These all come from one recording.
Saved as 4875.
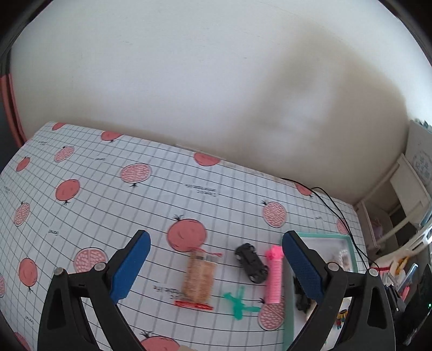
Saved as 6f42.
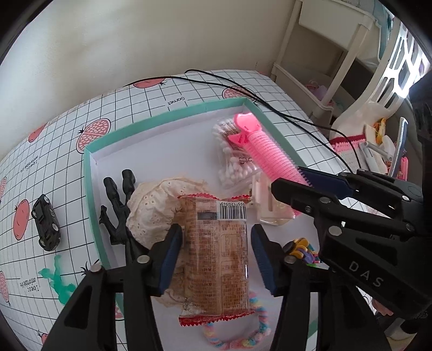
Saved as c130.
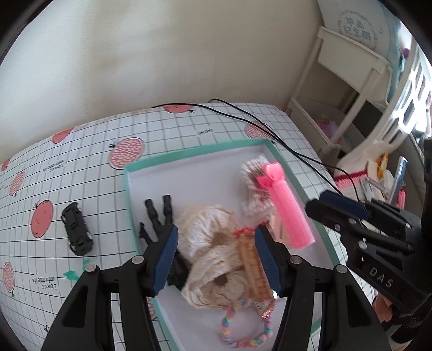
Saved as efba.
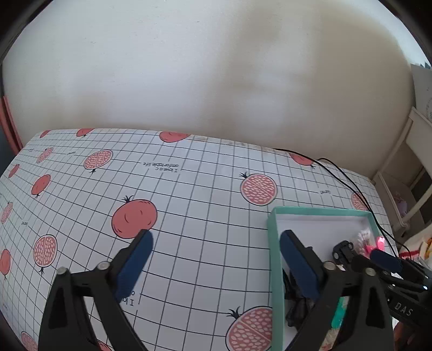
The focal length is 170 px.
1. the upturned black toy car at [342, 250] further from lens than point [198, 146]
Nope
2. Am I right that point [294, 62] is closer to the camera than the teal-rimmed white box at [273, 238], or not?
Nope
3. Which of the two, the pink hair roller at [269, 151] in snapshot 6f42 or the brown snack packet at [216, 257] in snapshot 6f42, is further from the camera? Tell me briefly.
That's the pink hair roller.
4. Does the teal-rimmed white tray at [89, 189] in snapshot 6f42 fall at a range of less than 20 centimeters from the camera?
Yep
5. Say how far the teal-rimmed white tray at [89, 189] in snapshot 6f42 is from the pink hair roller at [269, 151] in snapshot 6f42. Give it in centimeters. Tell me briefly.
Looks like 17.8 centimeters.
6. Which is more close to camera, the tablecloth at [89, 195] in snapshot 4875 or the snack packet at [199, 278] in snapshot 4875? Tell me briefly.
The closer one is the snack packet.
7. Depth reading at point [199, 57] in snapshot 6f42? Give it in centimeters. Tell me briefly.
Approximately 31.3 centimeters.
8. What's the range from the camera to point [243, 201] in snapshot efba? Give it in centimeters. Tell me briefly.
About 24.3 centimeters.
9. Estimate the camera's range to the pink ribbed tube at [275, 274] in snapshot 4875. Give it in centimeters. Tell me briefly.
Estimated at 23.3 centimeters.
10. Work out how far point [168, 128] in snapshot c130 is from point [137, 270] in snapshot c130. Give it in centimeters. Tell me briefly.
roughly 26.4 centimeters
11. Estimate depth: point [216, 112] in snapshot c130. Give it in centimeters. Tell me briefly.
Roughly 32.5 centimeters from the viewpoint.
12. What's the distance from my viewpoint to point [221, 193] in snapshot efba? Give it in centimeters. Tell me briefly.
25.0 centimeters, roughly.
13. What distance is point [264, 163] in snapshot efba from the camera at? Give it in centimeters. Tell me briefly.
About 30.5 centimeters from the camera.
